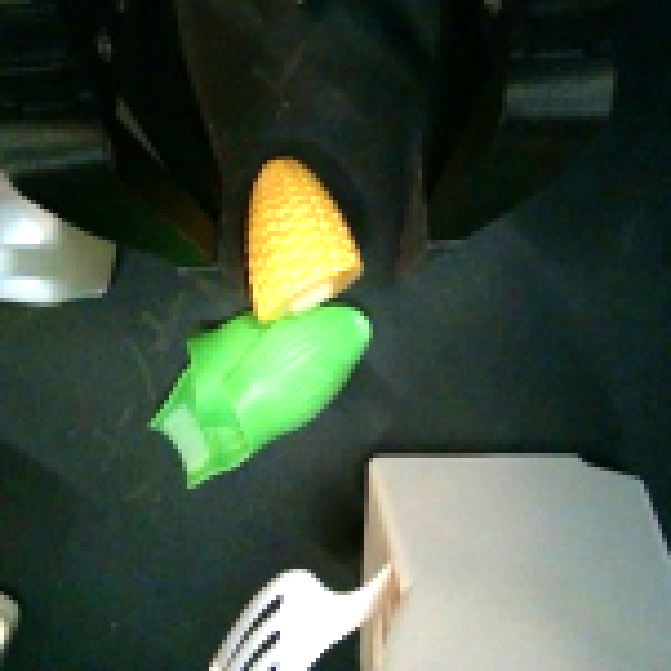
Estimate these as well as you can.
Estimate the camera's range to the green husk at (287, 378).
14.7 cm.
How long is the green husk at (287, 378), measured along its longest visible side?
Looks like 8.2 cm.
